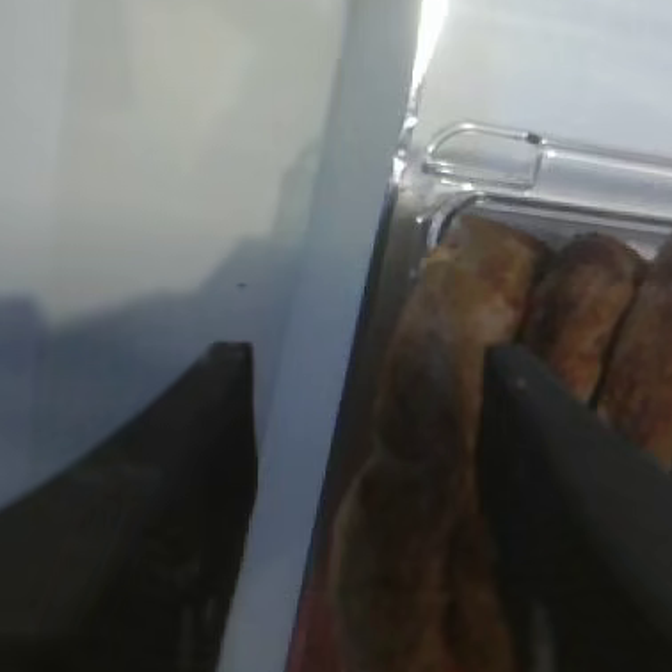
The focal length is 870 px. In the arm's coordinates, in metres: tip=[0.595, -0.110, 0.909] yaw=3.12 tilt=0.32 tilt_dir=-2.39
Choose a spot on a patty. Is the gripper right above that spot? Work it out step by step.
Patty: at (427, 418)
Where the gripper would land: (362, 395)
Gap right in the picture: about 0.009 m
Gap up in the picture: about -0.003 m
Picture right, in the arm's axes = (cos(yaw), sin(yaw)) = (cos(3.12), sin(3.12)) = (-1.000, 0.022)
Picture up, in the arm's axes = (-sin(yaw), cos(yaw)) = (-0.022, -1.000)
Move = gap right * picture right + gap up * picture up = 0.009 * (-1.000, 0.022) + (-0.003) * (-0.022, -1.000) = (-0.009, 0.003) m
New position = tip + move = (0.595, -0.110) + (-0.009, 0.003) = (0.586, -0.107) m
Distance to move = sqrt((-0.009)^2 + 0.003^2) = 0.009 m
Lined up (within 0.02 m)? 0.009 < 0.02, so yes
